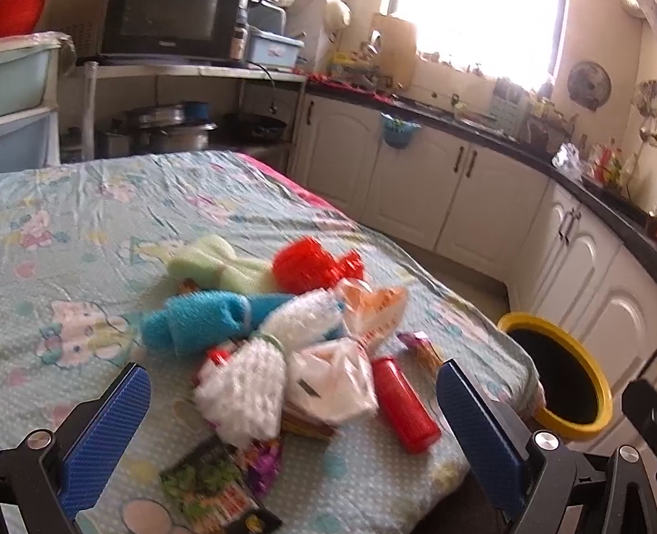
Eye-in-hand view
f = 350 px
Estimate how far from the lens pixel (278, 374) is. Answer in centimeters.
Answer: ~20.8 cm.
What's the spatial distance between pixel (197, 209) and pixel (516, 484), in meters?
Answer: ~0.533 m.
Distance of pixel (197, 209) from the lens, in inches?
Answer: ~20.1 in.
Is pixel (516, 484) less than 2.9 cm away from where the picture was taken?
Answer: Nope.
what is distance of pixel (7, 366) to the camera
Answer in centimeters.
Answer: ~19.2 cm.
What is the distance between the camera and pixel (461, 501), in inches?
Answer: ~10.3 in.
